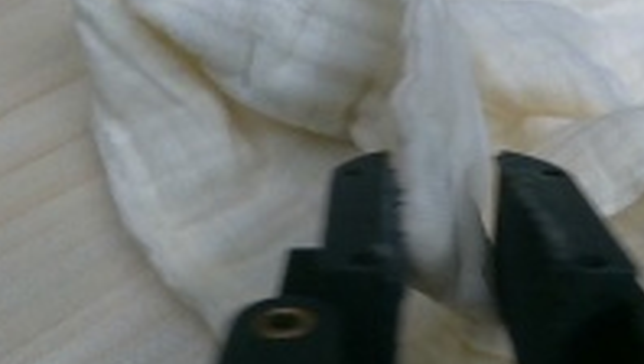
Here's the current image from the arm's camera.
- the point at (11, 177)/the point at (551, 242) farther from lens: The point at (11, 177).
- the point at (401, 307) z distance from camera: 81 millimeters.
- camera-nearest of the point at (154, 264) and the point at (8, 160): The point at (154, 264).
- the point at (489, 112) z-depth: 140 millimeters.
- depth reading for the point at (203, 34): 129 millimeters.
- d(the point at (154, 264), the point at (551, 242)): 78 millimeters.
